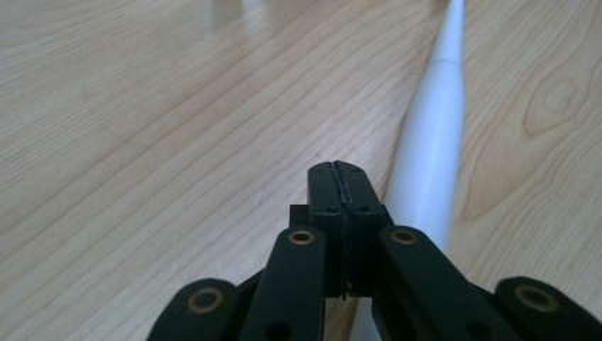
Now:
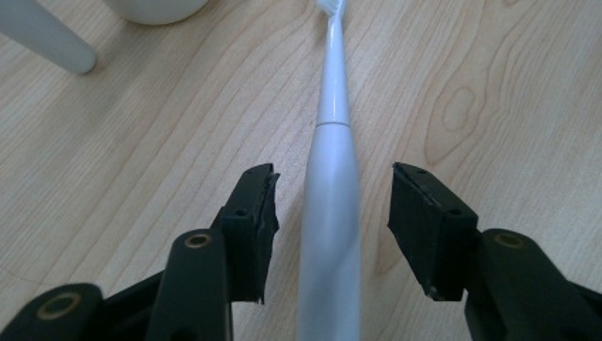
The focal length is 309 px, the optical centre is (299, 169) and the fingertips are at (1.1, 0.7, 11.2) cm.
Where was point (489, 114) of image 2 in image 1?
[590, 106]
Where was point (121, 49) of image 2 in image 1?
out of view
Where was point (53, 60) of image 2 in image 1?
out of view
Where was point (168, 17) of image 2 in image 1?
out of view
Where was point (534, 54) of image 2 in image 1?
out of view
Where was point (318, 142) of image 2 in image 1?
[431, 76]
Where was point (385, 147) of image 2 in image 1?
[485, 109]
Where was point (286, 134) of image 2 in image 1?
[391, 76]
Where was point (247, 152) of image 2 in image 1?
[354, 81]
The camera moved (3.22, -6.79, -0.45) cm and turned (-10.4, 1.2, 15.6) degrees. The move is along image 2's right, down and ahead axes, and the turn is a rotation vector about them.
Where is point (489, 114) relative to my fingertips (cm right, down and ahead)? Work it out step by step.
Same point in image 1: (590, 106)
Lens distortion: small
Corrected for the turn = (590, 106) rotated by (10.4, -1.2, -15.6) degrees = (564, -35)
Disparity in y = -35 - 114 = -149 px
Pixels from centre = -35 - 169 = -204 px
Depth = (focal length * move down - pixels from centre * move ahead) / disparity = (309 * (-6.79) - (-204) * (-0.45)) / (-149) = (-2098.11 - 91.8) / (-149) = -2189.91 / (-149) = 14.7 cm
Right of the camera = (x - centre x) * depth / focal length = (489 - 299) * 14.7 / 309 = 9.0 cm
Down from the camera = (y - centre y) * depth / focal length = (114 - 169) * 14.7 / 309 = -2.6 cm
Offset = (right, down, depth) - fingertips = (9.0, -2.6, 14.7) - (1.1, 0.7, 11.2) = (7.9, -3.3, 3.5) cm
Between the fingers? no
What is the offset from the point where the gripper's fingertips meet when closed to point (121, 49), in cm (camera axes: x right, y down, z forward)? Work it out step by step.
Same point in image 1: out of view, so can't triangulate
Estimated depth ~ 16.2 cm
Right of the camera ~ -9.5 cm
Down from the camera ~ -6.4 cm
Offset = (right, down, depth) - fingertips = (-9.5, -6.4, 16.2) - (1.1, 0.7, 11.2) = (-10.6, -7.1, 5.0) cm
Between the fingers? no
